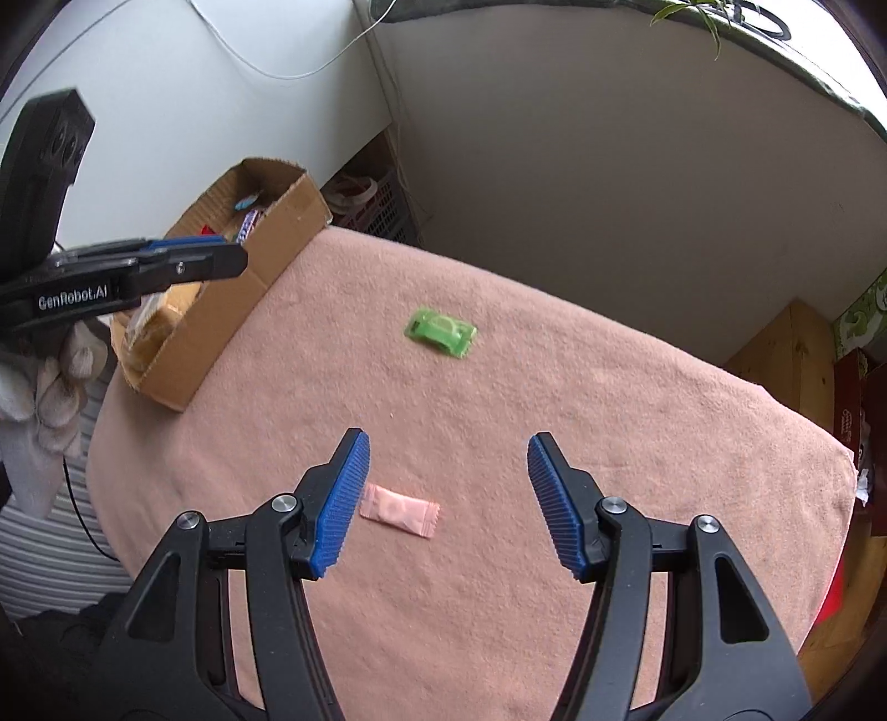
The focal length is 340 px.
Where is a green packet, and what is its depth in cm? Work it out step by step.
Pixel: (442, 331)
Edge pixels: (434, 347), (447, 315)
Apparent size = sqrt((447 - 434)**2 + (347 - 315)**2) = 35 px
Real size ~ 2.5 cm
Distance from the camera = focal length * real size / apparent size = 340 * 2.5 / 35 = 24.3 cm
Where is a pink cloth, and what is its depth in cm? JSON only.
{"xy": [555, 344], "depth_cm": 22.2}
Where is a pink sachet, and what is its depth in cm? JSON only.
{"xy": [399, 509], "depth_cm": 19.0}
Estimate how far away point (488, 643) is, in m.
0.148
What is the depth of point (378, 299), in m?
0.261
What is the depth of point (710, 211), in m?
0.438
